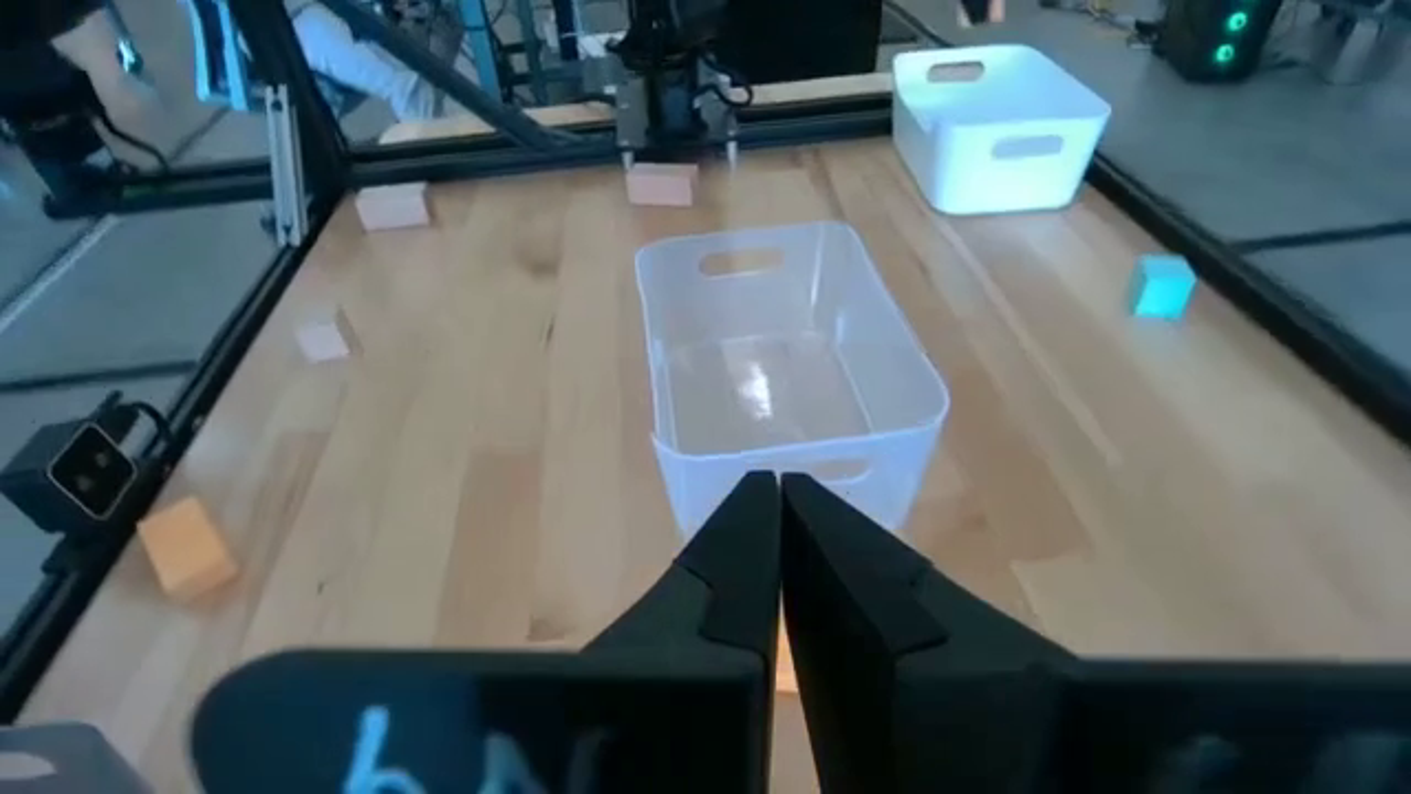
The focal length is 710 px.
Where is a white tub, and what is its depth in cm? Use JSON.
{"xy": [1002, 129], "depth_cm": 56.8}
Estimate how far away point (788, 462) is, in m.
0.319
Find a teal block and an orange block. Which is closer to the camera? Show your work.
Teal block: at (1165, 285), depth ≈ 48.4 cm
Orange block: at (186, 545), depth ≈ 37.1 cm
Depths: 37.1 < 48.4
Closer: orange block
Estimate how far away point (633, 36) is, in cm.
68.8
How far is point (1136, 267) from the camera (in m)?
0.505
